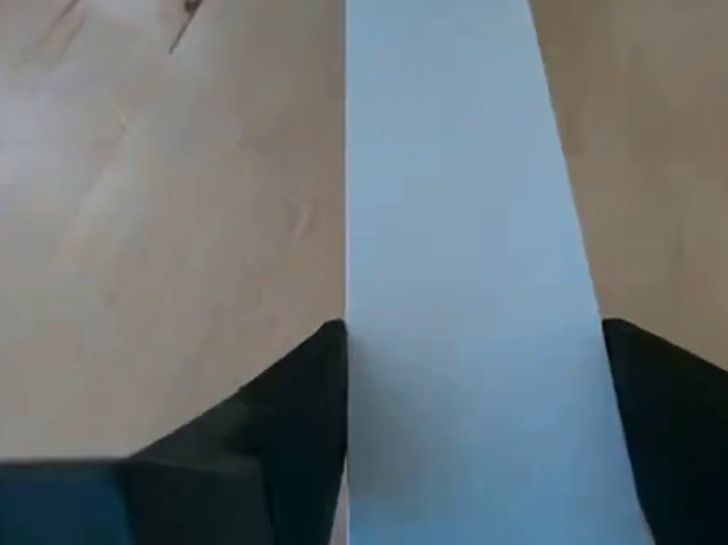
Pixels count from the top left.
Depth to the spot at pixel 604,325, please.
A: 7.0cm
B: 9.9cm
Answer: B
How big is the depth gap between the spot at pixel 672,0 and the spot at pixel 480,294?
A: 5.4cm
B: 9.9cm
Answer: B
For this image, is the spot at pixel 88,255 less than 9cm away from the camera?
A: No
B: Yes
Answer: A
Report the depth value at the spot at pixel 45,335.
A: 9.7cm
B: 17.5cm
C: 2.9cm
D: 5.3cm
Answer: B
